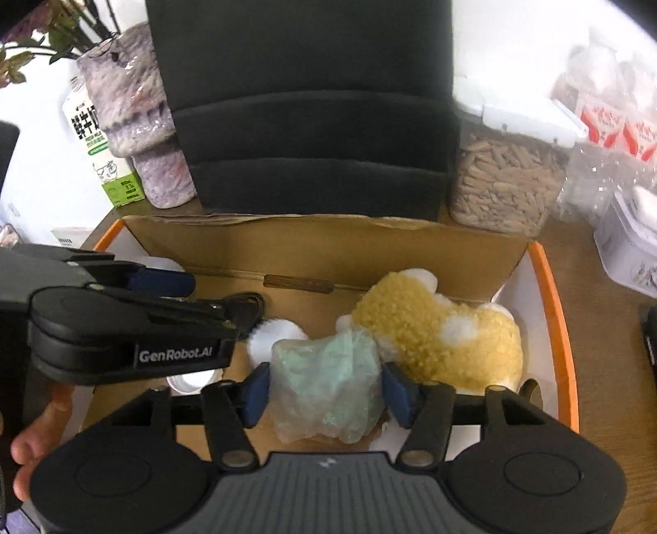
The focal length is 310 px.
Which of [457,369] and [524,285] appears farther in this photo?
[524,285]

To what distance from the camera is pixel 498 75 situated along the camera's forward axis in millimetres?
210

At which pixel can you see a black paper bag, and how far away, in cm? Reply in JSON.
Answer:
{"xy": [304, 103], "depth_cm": 20.5}

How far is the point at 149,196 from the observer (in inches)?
13.35

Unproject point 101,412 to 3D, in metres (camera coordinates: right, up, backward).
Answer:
(-0.188, -0.095, -0.187)

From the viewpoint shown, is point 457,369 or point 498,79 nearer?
point 457,369

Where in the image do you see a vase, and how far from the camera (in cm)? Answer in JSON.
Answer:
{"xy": [136, 123], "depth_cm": 23.8}

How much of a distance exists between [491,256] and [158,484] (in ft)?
0.64

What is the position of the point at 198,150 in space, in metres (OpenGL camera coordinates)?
(-0.132, 0.147, -0.262)

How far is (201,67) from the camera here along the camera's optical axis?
0.19 m

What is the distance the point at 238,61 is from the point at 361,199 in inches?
6.44

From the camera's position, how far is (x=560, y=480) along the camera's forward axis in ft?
0.13

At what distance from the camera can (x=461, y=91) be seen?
18.3 centimetres

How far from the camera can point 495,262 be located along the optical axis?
0.17 m

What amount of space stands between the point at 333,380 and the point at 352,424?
22 millimetres

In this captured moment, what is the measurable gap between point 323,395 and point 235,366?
104 millimetres

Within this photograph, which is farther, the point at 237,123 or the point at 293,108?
the point at 237,123

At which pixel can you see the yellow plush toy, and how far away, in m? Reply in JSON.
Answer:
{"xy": [444, 333], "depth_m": 0.144}

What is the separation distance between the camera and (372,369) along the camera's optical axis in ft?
0.41

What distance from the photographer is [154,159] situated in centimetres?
29.1
